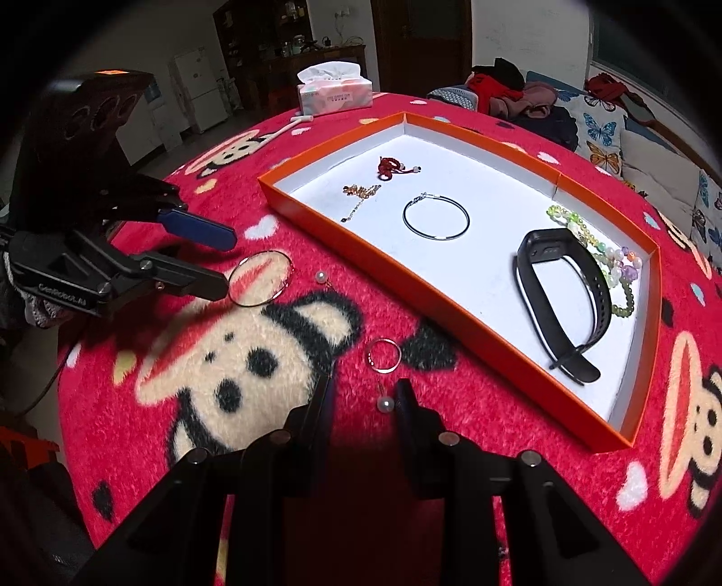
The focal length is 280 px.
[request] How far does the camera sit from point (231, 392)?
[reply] Looks like 134 millimeters.
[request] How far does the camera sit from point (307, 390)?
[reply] Looks like 132 millimeters.
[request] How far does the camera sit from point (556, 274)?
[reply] Looks like 156 millimeters.
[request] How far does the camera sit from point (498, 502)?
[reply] Looks like 93 millimeters.
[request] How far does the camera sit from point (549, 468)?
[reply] Looks like 59 millimeters.
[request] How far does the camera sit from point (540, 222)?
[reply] Looks like 182 millimeters.
